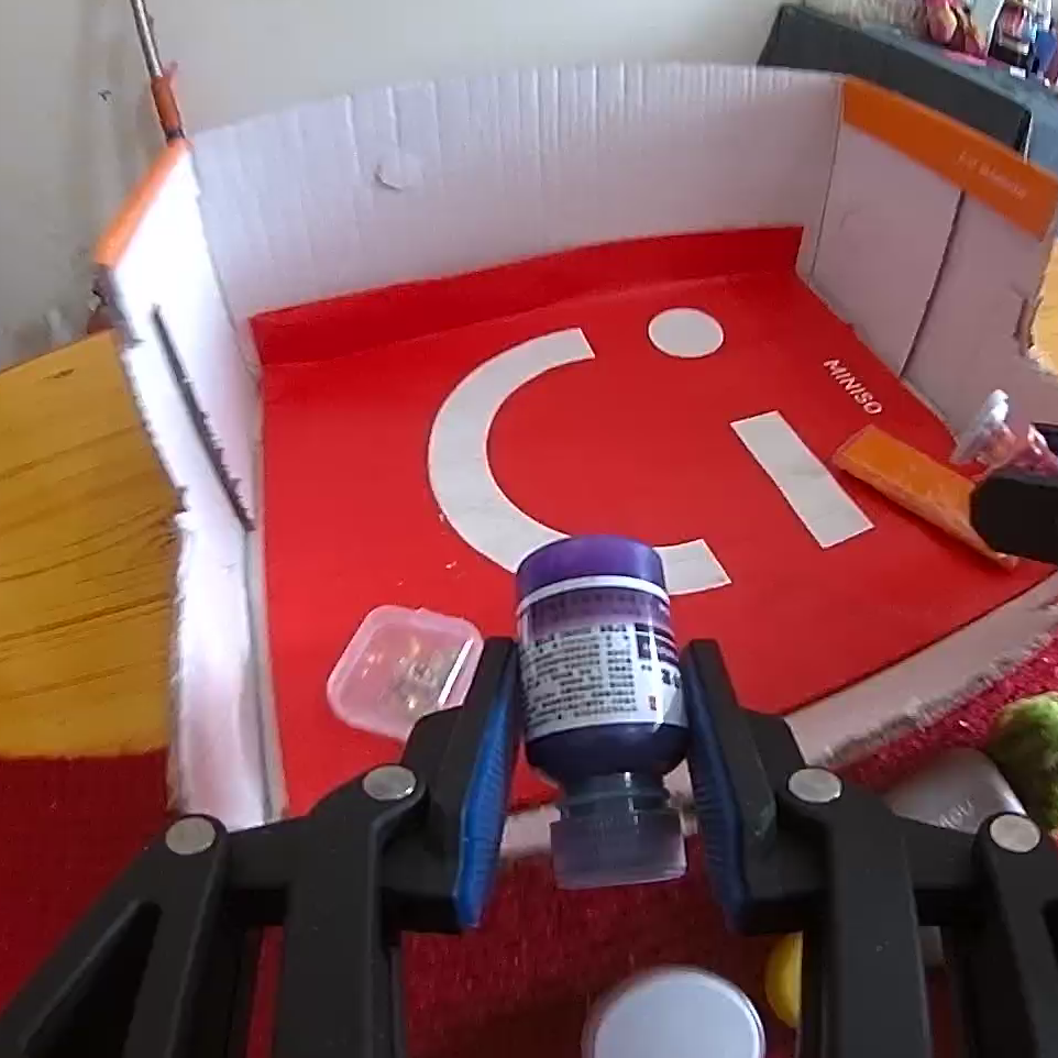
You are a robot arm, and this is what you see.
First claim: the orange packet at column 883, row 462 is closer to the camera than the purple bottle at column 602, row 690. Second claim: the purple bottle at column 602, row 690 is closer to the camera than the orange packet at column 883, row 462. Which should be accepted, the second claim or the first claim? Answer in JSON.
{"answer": "the second claim"}

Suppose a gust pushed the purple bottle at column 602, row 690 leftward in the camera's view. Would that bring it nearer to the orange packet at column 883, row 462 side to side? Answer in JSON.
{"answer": "no"}

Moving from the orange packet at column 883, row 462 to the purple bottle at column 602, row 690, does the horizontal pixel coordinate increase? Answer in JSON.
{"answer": "no"}

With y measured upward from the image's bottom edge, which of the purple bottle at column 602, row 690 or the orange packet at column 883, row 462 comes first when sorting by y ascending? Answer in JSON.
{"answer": "the purple bottle"}

